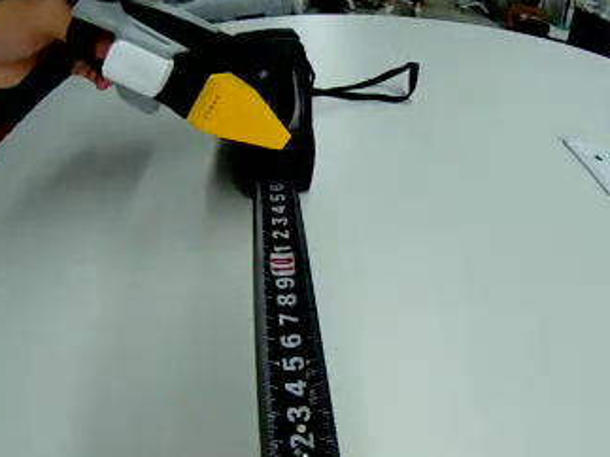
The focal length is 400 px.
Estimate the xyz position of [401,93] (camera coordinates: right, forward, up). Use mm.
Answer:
(85, 340, 124)

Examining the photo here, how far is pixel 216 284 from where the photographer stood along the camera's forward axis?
0.181m

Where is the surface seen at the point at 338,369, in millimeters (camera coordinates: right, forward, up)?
(13, 147, -54)

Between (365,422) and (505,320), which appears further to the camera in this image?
(505,320)

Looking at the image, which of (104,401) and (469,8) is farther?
(469,8)

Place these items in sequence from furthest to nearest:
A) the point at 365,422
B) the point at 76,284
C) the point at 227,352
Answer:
the point at 76,284 > the point at 227,352 > the point at 365,422

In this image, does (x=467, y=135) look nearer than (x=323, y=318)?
No

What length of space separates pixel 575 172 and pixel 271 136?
0.227 meters

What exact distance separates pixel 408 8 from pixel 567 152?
4.469m

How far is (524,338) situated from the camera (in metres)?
0.151

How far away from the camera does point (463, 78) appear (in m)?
0.380

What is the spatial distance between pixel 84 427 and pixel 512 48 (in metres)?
0.672

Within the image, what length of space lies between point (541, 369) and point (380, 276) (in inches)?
3.33

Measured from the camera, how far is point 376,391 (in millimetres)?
138

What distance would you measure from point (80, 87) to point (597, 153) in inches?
22.94

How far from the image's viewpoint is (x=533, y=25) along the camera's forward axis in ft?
11.462

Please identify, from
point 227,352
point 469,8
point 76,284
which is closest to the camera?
point 227,352

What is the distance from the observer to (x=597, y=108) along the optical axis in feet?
1.193

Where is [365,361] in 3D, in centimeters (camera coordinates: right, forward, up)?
(2.4, 14.9, -5.2)

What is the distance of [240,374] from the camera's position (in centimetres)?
14.6

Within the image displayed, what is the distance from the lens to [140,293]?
0.589 feet

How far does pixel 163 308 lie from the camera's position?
0.564ft

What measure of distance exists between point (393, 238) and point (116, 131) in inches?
10.22
